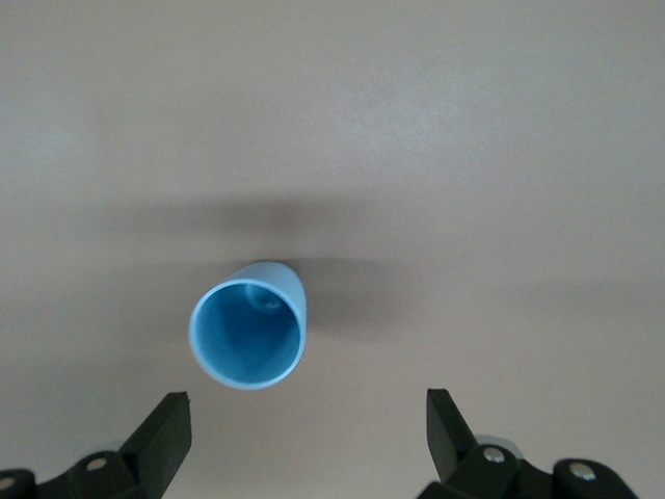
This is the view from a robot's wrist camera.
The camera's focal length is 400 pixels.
Distance of the cup at (249, 323) from the lens in centimetres?
Answer: around 35.5 centimetres
Check which of pixel (427, 462) and pixel (399, 55) is farther from the camera.
Answer: pixel (427, 462)
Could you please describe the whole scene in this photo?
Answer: A light blue cup sits on a plain, pale grey surface, with its open top facing the camera and soft shadows around it. Two black gripper fingers with metal fasteners reach in from the lower left and lower right corners. The rest of the surface is empty.
Estimate the camera's range to pixel (295, 436). In centimetres, please.
Answer: around 40.4 centimetres
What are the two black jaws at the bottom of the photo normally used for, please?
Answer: Gripping and picking up objects.
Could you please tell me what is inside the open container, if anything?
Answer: Nothing; it looks empty.
What's the z-distance of pixel (237, 257) from the camera in centimetres?
Answer: around 36.6 centimetres
